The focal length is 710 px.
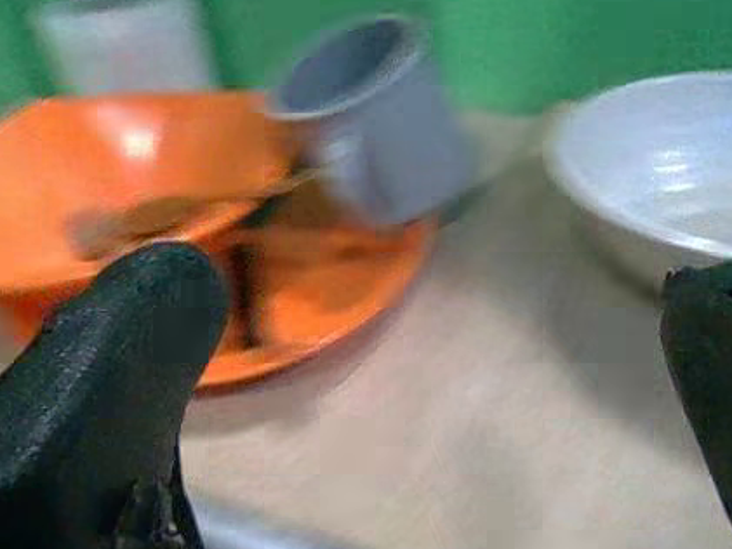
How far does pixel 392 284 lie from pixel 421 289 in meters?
0.021

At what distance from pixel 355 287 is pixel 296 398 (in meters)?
0.061

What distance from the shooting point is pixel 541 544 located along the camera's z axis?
0.222m

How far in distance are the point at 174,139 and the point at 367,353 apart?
0.176 metres

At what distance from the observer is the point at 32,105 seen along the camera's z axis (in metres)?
0.380

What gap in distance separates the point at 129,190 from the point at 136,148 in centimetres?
2.4

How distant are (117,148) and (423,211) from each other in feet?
0.578

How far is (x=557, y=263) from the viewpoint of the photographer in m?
0.326

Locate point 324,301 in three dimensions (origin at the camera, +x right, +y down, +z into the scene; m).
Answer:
(-0.018, 0.011, 0.315)

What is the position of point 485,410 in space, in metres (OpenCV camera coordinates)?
(0.044, 0.050, 0.264)

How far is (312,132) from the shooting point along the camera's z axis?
11.76 inches

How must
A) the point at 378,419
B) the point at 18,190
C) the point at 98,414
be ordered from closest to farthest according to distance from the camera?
the point at 98,414 → the point at 378,419 → the point at 18,190

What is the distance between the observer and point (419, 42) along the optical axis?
1.008ft

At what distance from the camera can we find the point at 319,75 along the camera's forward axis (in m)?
0.338

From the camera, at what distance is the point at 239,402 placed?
0.925ft

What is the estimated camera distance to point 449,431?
0.851ft

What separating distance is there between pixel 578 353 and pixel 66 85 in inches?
14.49

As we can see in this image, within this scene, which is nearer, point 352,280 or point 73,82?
point 352,280

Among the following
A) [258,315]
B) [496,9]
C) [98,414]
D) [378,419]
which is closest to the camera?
[98,414]

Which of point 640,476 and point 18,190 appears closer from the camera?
point 640,476

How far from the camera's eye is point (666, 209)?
320 millimetres

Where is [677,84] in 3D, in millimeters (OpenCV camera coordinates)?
(146, -89, 323)

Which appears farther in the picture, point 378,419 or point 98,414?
point 378,419
